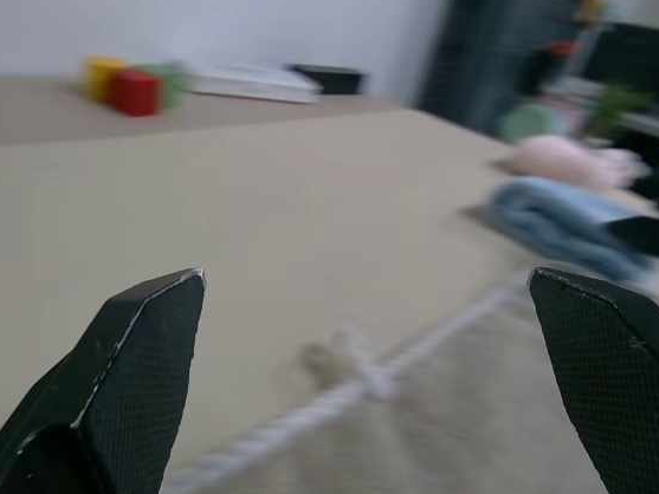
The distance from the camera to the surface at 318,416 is 187 millimetres.
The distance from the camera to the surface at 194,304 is 96 millimetres.
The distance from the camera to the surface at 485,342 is 266 millimetres.
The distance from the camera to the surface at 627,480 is 69 millimetres.
